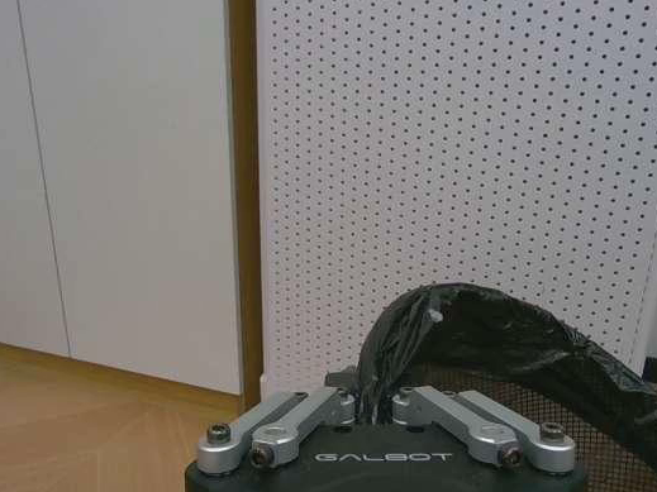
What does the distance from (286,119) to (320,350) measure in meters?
0.353

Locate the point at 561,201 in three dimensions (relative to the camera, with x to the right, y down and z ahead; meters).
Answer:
(0.287, -0.054, 0.607)

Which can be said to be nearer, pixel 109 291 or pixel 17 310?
pixel 109 291

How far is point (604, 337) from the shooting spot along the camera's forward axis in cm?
62.2

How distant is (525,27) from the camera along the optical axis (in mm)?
581

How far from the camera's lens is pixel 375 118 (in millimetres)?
667

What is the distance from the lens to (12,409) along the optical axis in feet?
3.194

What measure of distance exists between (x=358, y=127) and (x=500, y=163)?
7.54 inches

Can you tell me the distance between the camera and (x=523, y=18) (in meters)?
0.580

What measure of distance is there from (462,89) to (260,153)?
0.985 feet

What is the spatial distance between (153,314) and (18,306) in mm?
352

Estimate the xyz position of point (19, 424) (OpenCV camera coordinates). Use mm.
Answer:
(-578, 334, 928)

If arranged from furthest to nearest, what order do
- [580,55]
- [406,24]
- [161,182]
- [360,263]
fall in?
[161,182] > [360,263] > [406,24] > [580,55]

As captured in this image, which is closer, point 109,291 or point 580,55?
point 580,55

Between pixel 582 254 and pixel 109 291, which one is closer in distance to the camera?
pixel 582 254

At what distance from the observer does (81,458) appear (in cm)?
83.5

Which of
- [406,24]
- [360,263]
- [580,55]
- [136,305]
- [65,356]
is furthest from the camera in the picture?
[65,356]

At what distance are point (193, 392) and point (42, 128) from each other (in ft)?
1.851

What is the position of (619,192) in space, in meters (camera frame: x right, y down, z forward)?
(0.346, -0.063, 0.582)

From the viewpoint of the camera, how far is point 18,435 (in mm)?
894

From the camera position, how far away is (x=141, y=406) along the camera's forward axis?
3.238ft

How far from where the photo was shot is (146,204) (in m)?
0.868

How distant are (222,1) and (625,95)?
550mm
